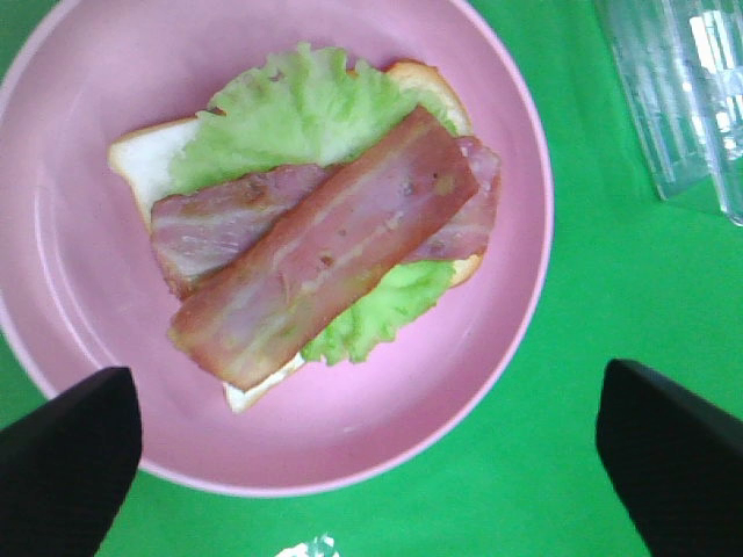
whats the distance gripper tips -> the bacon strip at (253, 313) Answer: 9.6 cm
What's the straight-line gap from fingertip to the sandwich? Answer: 10.0 cm
